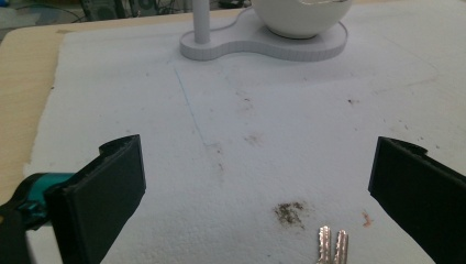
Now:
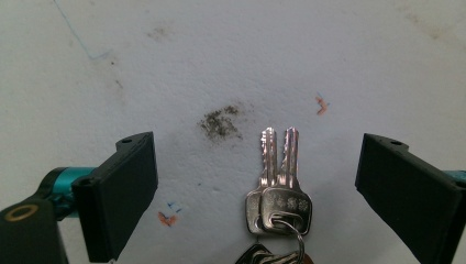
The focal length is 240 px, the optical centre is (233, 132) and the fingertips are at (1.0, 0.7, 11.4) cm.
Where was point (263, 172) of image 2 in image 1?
[319, 260]
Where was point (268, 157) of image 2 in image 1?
[324, 249]
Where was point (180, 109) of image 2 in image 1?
[261, 195]
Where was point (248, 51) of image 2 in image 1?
[314, 166]
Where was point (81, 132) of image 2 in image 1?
[190, 193]
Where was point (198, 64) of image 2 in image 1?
[277, 166]
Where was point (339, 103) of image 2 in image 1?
[380, 222]
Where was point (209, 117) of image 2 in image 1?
[281, 206]
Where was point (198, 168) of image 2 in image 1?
[269, 243]
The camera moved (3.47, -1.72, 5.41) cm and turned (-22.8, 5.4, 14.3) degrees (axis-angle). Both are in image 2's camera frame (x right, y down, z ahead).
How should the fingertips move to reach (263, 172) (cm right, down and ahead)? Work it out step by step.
Same point in image 1: (319, 260)
Lens distortion: small
With the camera's turn undone = (319, 260) rotated by (22.8, -5.4, -14.3) degrees = (301, 134)
Shift in x = 301 - 263 = 38 px
Pixels from centre = 301 - 233 = 68 px
Depth = (focal length × move right - pixels from centre × move ahead) / shift = (240 × 3.47 - 68 × 5.41) / 38 = (832.8 - 367.88) / 38 = 464.92 / 38 = 12.2 cm
Right of the camera = (x - centre x) × depth / focal length = (263 - 233) × 12.2 / 240 = 1.5 cm
Down from the camera = (y - centre y) × depth / focal length = (172 - 132) × 12.2 / 240 = 2.0 cm
From the fingertips = (right, down, depth) - fingertips = (1.5, 2.0, 12.2) - (1.0, 0.7, 11.4) = (0.5, 1.3, 0.8) cm
Between the fingers? maybe
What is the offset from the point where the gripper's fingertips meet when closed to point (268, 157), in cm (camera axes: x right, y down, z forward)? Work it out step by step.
Same point in image 1: (324, 249)
Lens distortion: small
With the camera's turn undone = (324, 249) rotated by (22.8, -5.4, -14.3) degrees = (304, 125)
Shift in x = 304 - 268 = 36 px
Pixels from centre = 304 - 233 = 71 px
Depth = (focal length × move right - pixels from centre × move ahead) / shift = (240 × 3.47 - 71 × 5.41) / 36 = (832.8 - 384.11) / 36 = 448.69 / 36 = 12.5 cm
Right of the camera = (x - centre x) × depth / focal length = (268 - 233) × 12.5 / 240 = 1.8 cm
Down from the camera = (y - centre y) × depth / focal length = (157 - 132) × 12.5 / 240 = 1.3 cm
From the fingertips = (right, down, depth) - fingertips = (1.8, 1.3, 12.5) - (1.0, 0.7, 11.4) = (0.8, 0.6, 1.1) cm
Between the fingers? maybe
